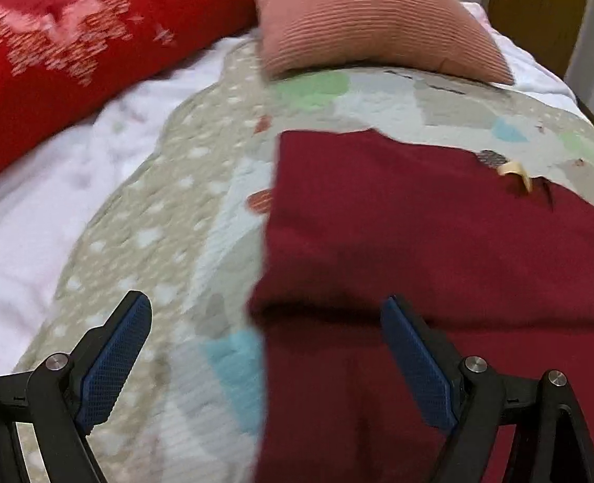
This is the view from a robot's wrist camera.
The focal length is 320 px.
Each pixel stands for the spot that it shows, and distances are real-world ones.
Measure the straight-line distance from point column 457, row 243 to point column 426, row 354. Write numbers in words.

five inches

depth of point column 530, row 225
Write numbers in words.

eight inches

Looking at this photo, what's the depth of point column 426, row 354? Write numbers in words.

three inches

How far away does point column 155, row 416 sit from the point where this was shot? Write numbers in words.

five inches

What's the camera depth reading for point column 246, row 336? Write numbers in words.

seven inches

